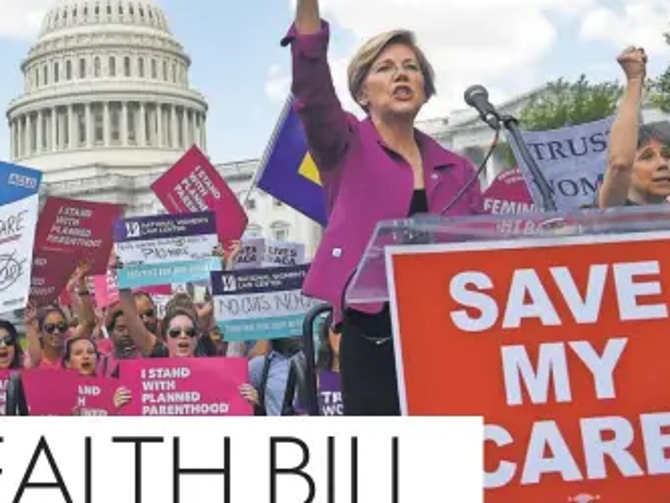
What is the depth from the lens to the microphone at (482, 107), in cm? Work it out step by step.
Opposite edges: (465, 89), (501, 127)
Physical span across the line of sight ≈ 13.3 cm
Span in pixels = √((501 − 465)² + (127 − 89)²) = 52 px
Focal length ≈ 1250 px
Depth = focal length × physical span ÷ span in pixels = 1250 × 13.3 ÷ 52 = 319.7 cm
